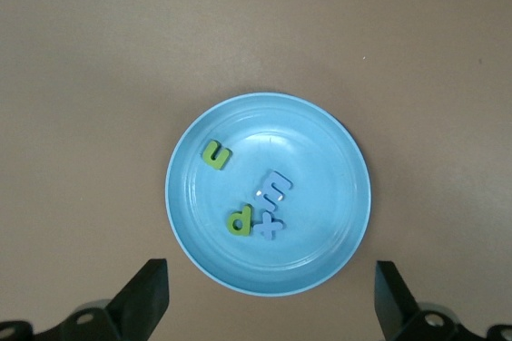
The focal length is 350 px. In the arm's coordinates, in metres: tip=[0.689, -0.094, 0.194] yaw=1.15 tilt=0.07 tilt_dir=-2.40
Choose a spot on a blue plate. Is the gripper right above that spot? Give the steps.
Blue plate: at (269, 194)
Where the gripper would land: (296, 197)
Offset right in the image ≈ -0.027 m
Offset up in the image ≈ 0.003 m
Image right, in the arm's axes = (cos(yaw), sin(yaw)) = (cos(1.15), sin(1.15)) = (0.408, 0.913)
Image up, in the arm's axes = (-sin(yaw), cos(yaw)) = (-0.913, 0.408)
Move = offset right · image right + offset up · image up = -0.027 · (0.408, 0.913) + 0.003 · (-0.913, 0.408) = (-0.014, -0.023) m
New position = tip + move = (0.689, -0.094) + (-0.014, -0.023) = (0.675, -0.117) m
Length of the move = √((-0.014)² + (-0.023)²) = 0.027 m
Lined up (within 0.02 m)? 0.027 ≥ 0.02, so no
